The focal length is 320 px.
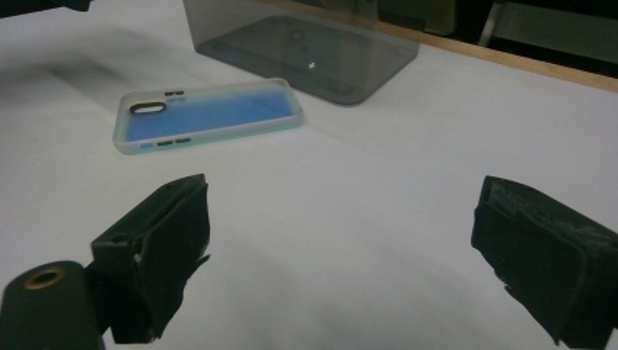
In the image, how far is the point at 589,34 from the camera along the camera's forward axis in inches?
50.78

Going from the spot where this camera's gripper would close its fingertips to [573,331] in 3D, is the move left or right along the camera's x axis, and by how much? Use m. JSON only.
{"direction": "right", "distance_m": 0.043}

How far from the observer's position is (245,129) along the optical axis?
25.6 cm

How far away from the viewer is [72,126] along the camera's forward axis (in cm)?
26.1

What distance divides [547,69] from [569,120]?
0.522 feet

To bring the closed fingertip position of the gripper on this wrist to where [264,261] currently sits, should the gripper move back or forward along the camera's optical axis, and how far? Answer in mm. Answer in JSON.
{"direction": "forward", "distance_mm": 60}

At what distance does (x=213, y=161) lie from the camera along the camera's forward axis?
0.758ft

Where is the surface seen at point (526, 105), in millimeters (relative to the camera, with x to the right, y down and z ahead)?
(205, -64, 295)

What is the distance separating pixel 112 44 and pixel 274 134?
282mm

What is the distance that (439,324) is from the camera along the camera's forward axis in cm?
14.9

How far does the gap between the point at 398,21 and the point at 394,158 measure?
13.7 cm

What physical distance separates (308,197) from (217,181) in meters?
0.063

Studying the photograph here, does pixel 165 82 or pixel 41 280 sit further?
pixel 165 82

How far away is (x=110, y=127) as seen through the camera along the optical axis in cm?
26.1

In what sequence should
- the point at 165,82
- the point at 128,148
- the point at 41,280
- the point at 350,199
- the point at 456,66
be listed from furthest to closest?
the point at 456,66, the point at 165,82, the point at 128,148, the point at 350,199, the point at 41,280

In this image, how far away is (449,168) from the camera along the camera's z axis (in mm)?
229

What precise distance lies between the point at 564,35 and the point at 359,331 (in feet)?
5.658

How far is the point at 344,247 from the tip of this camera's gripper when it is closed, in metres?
0.077

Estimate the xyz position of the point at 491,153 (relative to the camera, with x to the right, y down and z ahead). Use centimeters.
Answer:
(14.1, -1.6, 24.2)

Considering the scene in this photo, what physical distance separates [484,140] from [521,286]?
209 mm

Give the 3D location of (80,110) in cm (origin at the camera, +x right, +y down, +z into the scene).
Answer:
(-20.2, -5.7, 27.9)

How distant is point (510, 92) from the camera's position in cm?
31.2

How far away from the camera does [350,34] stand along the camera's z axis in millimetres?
243

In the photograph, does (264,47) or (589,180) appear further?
(264,47)

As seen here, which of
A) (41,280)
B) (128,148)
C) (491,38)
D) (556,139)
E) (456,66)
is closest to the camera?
(41,280)

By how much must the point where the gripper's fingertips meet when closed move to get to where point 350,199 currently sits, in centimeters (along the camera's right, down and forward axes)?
(1.9, 0.9, 9.4)
